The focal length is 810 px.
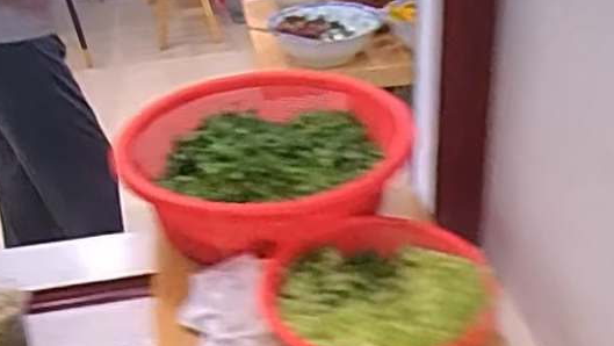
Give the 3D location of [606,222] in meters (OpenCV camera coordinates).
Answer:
(0.288, 0.047, 0.798)

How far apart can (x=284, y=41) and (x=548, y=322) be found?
97.5cm

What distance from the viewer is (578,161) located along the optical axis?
0.812 m

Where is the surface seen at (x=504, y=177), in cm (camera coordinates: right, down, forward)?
(20.7, 0.4, 86.3)

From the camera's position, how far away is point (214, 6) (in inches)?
113.78

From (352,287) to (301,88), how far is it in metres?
0.326

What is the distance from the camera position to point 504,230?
865mm

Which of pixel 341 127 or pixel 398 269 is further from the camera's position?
pixel 341 127

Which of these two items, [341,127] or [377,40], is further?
[377,40]

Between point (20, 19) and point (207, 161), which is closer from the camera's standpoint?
point (207, 161)

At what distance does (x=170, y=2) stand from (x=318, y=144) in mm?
2080

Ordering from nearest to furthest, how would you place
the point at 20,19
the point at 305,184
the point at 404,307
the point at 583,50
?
the point at 404,307, the point at 583,50, the point at 305,184, the point at 20,19

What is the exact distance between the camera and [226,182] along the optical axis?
891 millimetres

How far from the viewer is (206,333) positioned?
748mm

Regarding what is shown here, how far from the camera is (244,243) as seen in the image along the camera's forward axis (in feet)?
2.589

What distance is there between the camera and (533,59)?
836 millimetres

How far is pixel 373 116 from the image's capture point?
962mm

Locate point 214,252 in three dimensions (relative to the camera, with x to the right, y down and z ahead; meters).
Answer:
(-0.093, 0.080, 0.809)

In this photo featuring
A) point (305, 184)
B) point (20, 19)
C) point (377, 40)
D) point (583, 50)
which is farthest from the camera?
point (377, 40)

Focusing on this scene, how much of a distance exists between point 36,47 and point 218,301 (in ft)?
2.853

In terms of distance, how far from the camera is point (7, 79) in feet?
4.804

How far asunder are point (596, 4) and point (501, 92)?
0.138 metres

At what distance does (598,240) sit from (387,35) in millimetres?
901
